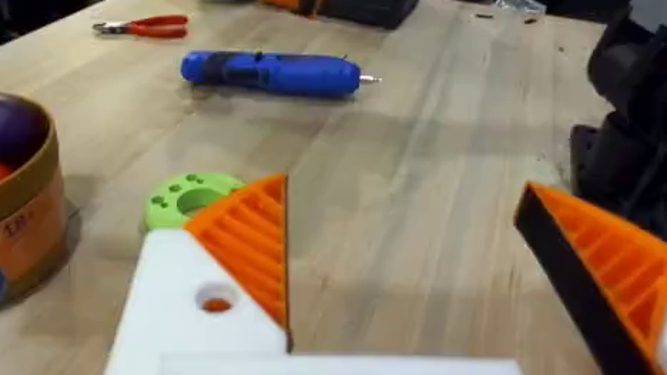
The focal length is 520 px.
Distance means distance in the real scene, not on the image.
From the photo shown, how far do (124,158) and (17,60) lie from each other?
27.4 cm

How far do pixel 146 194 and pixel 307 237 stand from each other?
0.14 meters

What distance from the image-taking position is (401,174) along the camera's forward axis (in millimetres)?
494

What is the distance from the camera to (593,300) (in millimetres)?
169

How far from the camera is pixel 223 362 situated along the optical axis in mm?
104

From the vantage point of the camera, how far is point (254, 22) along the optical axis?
777 mm

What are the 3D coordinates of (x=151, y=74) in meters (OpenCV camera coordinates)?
(-0.222, -0.137, 0.612)

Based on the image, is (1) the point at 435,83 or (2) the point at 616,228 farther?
(1) the point at 435,83

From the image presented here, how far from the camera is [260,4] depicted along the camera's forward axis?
0.84 metres

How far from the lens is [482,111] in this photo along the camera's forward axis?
0.61 metres

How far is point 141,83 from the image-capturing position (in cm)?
59.3

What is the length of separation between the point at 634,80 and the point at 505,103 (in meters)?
0.23

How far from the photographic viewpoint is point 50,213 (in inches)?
12.88

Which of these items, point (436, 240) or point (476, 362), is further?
point (436, 240)

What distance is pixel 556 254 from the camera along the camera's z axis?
7.21 inches

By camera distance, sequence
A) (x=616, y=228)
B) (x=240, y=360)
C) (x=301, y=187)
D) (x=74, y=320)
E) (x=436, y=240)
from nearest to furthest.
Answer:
1. (x=240, y=360)
2. (x=616, y=228)
3. (x=74, y=320)
4. (x=436, y=240)
5. (x=301, y=187)

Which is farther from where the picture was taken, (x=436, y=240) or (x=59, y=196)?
(x=436, y=240)

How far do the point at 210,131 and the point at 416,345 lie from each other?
0.30m

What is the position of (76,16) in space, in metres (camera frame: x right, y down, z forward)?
(-0.386, -0.257, 0.739)

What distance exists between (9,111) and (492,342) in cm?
36.0

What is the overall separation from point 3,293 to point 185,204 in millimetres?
143

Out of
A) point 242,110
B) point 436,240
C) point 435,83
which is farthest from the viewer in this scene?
point 435,83

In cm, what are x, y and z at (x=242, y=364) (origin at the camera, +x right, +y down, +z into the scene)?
(-1.8, 3.5, 10.4)
